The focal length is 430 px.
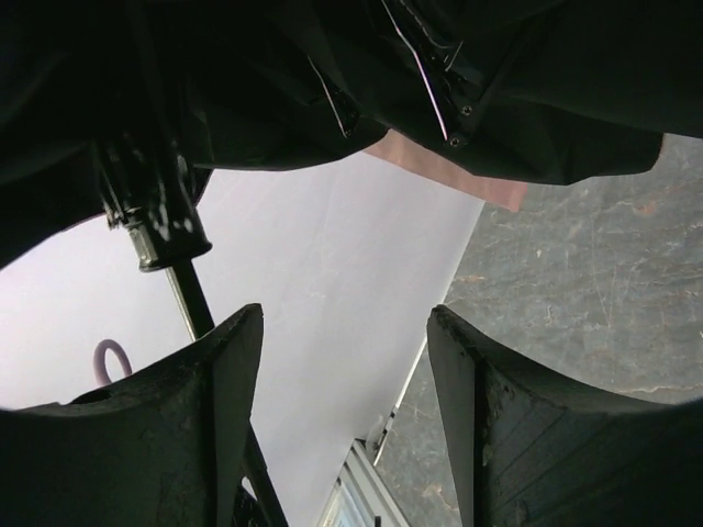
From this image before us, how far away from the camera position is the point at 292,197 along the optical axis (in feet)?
2.076

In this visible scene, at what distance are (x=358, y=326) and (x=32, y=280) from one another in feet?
1.484

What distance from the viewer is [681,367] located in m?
0.335

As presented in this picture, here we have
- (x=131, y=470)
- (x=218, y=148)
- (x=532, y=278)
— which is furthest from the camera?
(x=532, y=278)

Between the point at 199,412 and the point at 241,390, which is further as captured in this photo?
the point at 241,390

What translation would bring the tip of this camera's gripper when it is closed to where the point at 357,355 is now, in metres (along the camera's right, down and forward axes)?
(0.015, 0.131, 0.563)

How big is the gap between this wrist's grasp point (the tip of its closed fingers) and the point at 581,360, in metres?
0.356

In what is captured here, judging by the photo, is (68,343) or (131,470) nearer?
(131,470)

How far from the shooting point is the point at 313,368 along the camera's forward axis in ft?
2.270

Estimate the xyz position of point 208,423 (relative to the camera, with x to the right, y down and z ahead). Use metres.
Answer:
(-0.031, 0.035, 0.095)

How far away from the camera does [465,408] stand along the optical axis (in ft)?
0.340

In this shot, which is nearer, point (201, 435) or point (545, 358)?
point (201, 435)

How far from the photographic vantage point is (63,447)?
0.048m

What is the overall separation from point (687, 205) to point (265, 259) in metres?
0.499

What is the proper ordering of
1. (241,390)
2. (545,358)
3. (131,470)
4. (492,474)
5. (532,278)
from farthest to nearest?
(532,278), (545,358), (241,390), (492,474), (131,470)

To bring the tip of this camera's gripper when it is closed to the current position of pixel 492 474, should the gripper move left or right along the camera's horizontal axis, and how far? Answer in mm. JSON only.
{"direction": "right", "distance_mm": 31}

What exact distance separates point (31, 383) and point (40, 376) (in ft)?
0.046

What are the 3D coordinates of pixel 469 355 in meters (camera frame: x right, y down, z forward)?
(0.028, 0.021, 0.100)

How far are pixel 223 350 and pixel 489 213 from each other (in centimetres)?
59.1

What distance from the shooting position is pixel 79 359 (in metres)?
0.569

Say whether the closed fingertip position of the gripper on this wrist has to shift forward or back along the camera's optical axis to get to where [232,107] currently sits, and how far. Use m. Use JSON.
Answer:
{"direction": "forward", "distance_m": 0.060}

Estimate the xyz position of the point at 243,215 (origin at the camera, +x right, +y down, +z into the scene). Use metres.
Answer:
(-0.152, -0.071, 0.616)

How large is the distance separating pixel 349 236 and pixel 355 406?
0.952 feet

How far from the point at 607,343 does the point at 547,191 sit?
0.726 feet

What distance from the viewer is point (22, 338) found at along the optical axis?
542mm

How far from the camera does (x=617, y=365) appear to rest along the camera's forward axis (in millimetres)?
380

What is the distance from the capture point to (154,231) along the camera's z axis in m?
0.178
